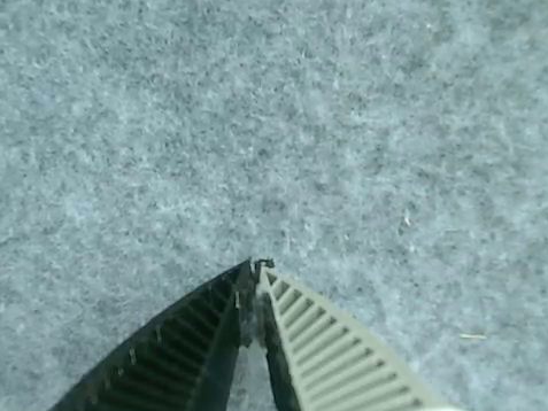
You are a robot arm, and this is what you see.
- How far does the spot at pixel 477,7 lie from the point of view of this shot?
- 11.8 centimeters
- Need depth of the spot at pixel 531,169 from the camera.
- 12.1 centimeters
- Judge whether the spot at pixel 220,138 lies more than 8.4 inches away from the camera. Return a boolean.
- false
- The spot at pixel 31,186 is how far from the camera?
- 13.2 centimeters
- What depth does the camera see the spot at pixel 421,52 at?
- 12.0 centimeters
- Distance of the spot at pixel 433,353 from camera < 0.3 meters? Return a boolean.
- true
